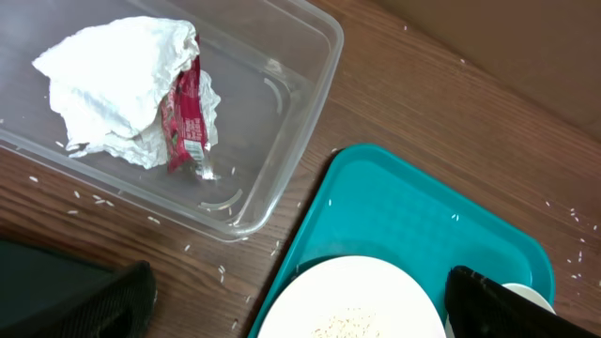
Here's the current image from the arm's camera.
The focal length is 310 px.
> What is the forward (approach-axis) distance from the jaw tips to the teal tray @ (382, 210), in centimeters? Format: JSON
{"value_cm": 20.5}
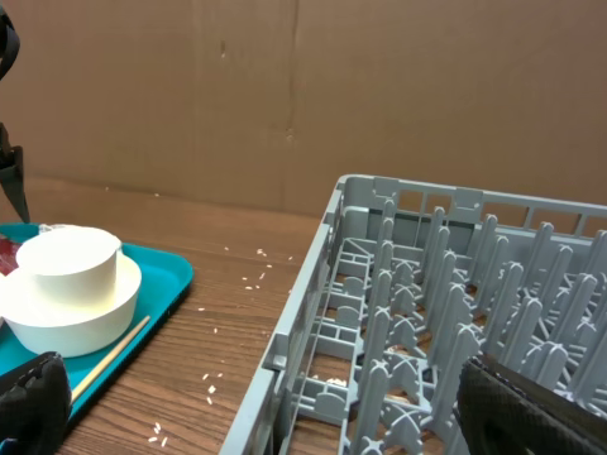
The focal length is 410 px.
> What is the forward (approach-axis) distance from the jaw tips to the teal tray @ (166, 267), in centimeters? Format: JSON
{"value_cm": 34.1}
